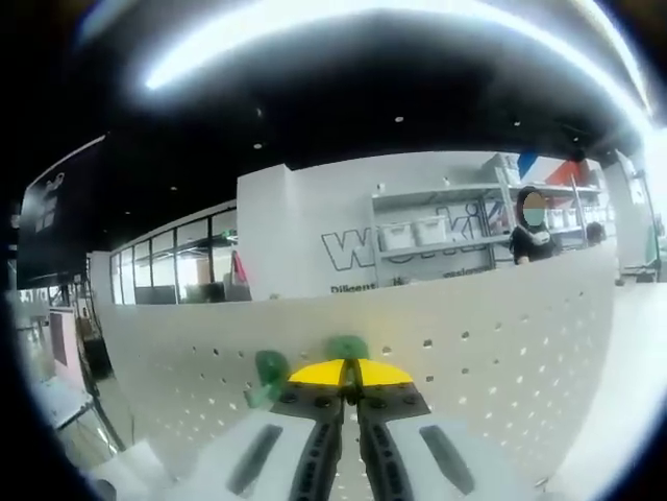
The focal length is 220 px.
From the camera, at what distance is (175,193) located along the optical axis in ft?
8.679

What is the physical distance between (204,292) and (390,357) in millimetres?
3871

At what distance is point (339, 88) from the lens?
1597 mm

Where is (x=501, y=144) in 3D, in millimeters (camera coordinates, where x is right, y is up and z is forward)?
(2286, 1653, 2369)

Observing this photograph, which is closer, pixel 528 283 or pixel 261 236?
pixel 528 283

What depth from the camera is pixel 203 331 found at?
0.444 ft

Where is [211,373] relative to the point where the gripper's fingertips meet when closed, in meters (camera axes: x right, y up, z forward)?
(-0.121, -0.038, 0.006)

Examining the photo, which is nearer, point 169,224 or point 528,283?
point 528,283

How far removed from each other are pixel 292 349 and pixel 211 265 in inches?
159.61

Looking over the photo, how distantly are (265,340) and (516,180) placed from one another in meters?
2.905

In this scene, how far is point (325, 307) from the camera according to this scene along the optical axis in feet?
0.417

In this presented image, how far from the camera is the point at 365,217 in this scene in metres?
2.636

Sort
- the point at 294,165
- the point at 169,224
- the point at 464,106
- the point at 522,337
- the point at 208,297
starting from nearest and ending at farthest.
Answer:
the point at 522,337
the point at 464,106
the point at 294,165
the point at 208,297
the point at 169,224

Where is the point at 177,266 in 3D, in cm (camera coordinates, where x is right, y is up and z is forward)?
(-344.1, -21.6, 349.0)

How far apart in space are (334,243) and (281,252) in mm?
632

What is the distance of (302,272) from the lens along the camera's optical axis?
2.598 meters

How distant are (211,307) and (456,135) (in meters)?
3.097

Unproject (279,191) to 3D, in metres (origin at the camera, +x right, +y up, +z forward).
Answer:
(-0.847, 0.804, 2.584)

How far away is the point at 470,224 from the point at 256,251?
269.0 cm

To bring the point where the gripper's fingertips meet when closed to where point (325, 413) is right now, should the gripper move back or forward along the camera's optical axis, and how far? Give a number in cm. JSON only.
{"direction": "back", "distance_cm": 6.9}

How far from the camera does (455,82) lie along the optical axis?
1.467m

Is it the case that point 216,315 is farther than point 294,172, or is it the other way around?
point 294,172

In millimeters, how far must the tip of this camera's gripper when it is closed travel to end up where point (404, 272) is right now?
2466

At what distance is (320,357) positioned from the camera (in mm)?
125

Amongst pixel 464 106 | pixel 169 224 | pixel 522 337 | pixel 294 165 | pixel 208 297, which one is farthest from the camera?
pixel 169 224

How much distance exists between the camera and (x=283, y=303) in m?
0.130

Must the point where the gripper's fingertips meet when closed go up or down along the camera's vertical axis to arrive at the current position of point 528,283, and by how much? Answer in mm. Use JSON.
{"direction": "up", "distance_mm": 37}
